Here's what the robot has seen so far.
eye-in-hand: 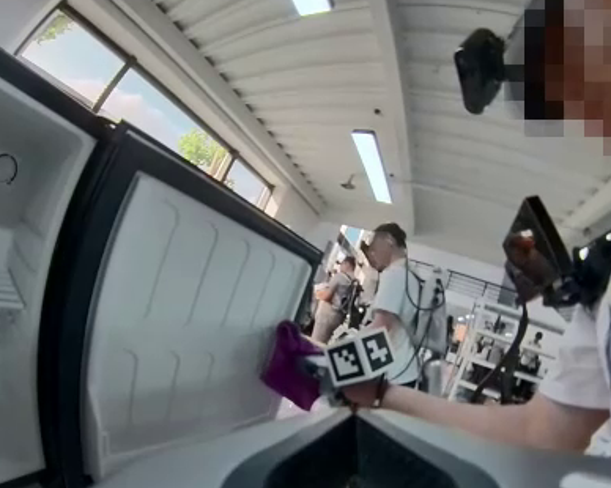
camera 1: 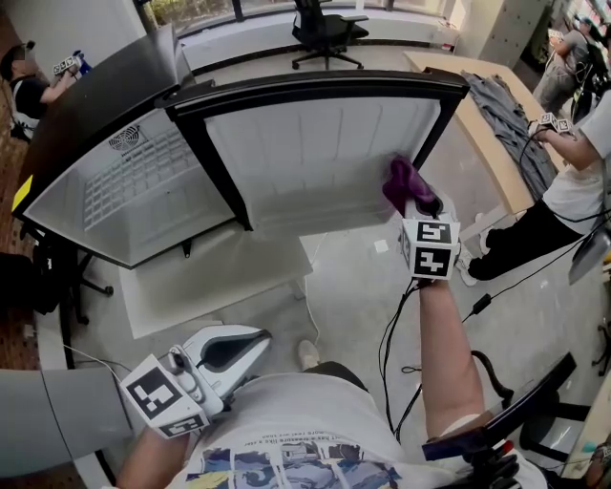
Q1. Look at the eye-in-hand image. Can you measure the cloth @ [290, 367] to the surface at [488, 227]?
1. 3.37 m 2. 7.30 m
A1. 1.

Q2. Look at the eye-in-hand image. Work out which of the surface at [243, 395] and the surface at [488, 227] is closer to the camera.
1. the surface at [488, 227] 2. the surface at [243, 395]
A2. 2.

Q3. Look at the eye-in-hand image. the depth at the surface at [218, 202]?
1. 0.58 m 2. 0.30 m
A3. 2.

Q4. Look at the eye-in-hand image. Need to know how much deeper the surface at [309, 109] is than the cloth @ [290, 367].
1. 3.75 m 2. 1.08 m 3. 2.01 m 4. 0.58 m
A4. 3.

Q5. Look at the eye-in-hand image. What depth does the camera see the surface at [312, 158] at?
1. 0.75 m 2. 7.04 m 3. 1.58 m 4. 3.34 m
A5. 4.

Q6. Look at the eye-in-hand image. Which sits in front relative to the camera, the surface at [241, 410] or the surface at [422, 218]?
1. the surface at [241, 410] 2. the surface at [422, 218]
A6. 1.

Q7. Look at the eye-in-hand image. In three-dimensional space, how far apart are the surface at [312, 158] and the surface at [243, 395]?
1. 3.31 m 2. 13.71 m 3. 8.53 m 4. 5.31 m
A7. 1.

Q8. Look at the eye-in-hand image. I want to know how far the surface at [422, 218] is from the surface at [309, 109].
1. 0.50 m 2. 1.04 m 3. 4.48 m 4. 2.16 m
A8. 4.

